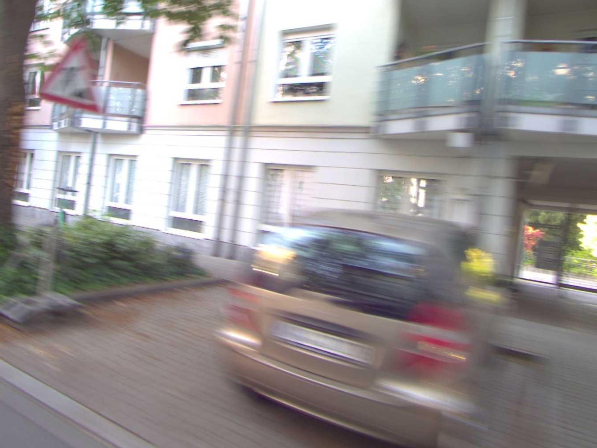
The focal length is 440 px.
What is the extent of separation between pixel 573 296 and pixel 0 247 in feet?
51.3

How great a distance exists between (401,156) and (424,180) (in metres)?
0.65

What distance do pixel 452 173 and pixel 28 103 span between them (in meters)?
6.89

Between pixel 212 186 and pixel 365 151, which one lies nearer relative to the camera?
pixel 365 151

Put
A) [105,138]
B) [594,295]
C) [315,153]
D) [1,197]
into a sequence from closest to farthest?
[1,197] → [315,153] → [105,138] → [594,295]

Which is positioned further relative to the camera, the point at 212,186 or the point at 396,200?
the point at 212,186

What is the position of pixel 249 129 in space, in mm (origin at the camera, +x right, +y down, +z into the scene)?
(-1208, -2218, 10565)

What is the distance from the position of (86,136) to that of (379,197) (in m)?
9.94

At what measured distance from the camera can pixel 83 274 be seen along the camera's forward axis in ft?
19.2

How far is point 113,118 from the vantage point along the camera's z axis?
1239 cm

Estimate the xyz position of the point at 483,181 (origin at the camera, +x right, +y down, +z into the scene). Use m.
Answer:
(3.29, -0.73, 7.95)

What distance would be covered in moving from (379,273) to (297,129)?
7.36 m

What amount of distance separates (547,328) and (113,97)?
1187 centimetres

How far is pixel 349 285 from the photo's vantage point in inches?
114

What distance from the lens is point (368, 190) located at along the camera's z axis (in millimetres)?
9054

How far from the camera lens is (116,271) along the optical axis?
21.1 ft

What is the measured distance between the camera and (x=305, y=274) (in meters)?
3.18

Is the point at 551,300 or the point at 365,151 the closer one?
the point at 365,151

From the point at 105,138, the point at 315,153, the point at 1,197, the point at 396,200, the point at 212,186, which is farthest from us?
the point at 105,138

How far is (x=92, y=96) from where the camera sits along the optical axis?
15.2 feet

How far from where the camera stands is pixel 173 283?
704cm

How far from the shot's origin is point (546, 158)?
7.62 m

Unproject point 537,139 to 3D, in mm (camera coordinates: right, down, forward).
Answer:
(3935, -1344, 7432)
